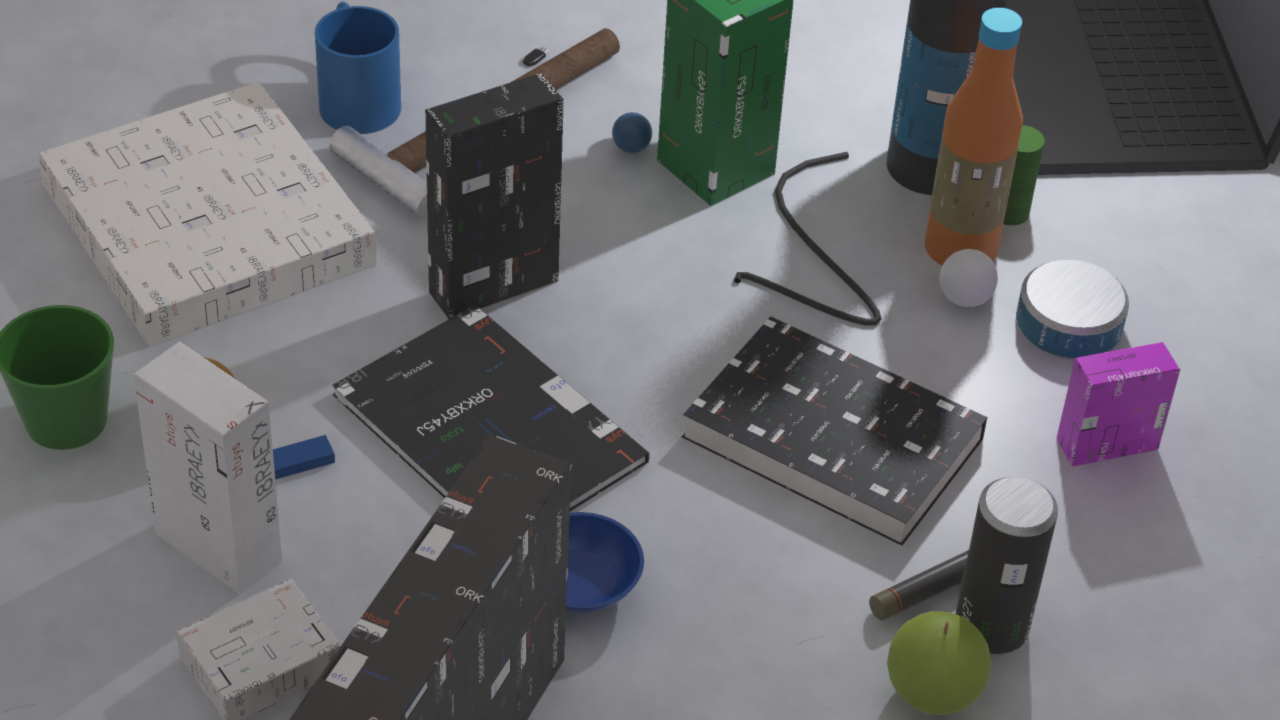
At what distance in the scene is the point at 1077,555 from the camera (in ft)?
6.021

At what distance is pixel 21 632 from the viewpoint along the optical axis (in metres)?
1.743

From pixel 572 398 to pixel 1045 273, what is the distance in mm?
394

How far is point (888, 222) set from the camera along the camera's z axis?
2.084 meters

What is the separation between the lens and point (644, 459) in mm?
1879

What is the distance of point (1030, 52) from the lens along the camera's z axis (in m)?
2.235

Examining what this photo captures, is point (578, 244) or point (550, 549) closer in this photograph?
point (550, 549)

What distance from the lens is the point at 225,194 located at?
2019 mm

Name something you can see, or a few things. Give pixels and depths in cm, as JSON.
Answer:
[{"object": "box", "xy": [494, 193], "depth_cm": 191.2}]

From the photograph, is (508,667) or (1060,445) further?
(1060,445)

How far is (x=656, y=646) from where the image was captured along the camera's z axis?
5.770 feet

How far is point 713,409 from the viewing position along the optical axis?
1888mm

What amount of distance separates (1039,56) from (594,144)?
411 millimetres

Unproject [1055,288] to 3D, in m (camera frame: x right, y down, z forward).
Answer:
(0.327, -0.056, 1.985)

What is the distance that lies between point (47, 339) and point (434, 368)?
0.288 m

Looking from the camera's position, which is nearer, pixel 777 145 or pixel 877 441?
pixel 877 441

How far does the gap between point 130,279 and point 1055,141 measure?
0.783 metres

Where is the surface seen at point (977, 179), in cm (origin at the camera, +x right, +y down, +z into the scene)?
(26.4, -14.1, 197.7)
